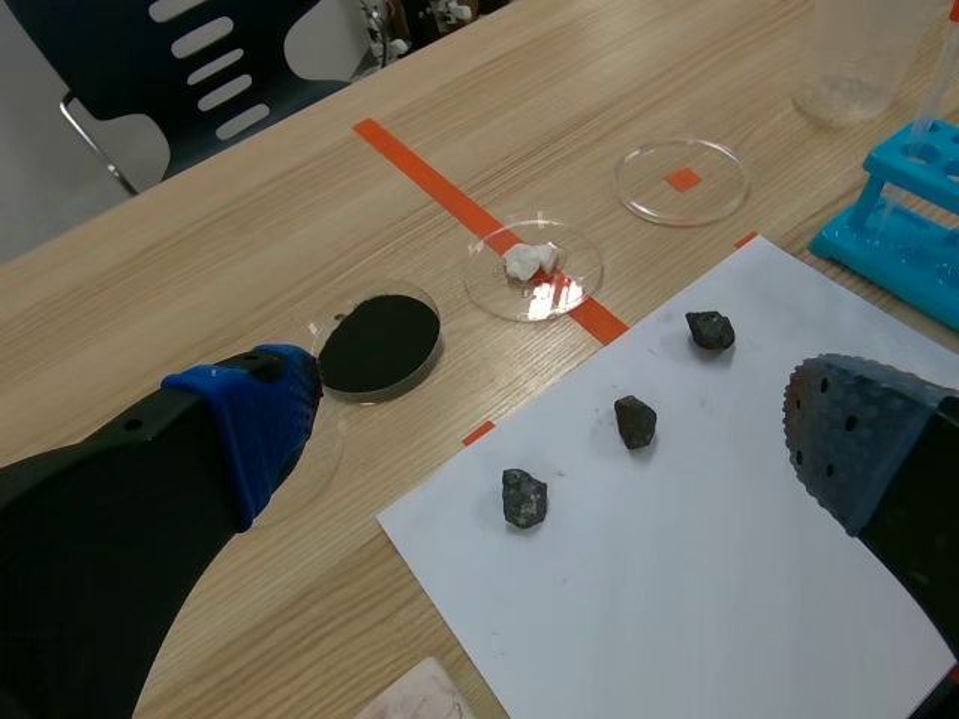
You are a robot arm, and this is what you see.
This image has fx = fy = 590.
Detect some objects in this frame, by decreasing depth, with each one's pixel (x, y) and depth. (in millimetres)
black chair: [212, 75], 997 mm
clear petri dish: [681, 181], 418 mm
clear plastic cup: [859, 54], 396 mm
clear petri dish: [579, 274], 382 mm
white cotton piece: [547, 253], 379 mm
white cotton piece: [522, 261], 377 mm
petri dish with black powder: [378, 343], 366 mm
blue test tube rack: [916, 258], 333 mm
clear petri dish: [318, 465], 328 mm
black rock: [711, 330], 323 mm
black rock: [636, 421], 298 mm
black rock: [525, 498], 284 mm
white paper sheet: [639, 538], 282 mm

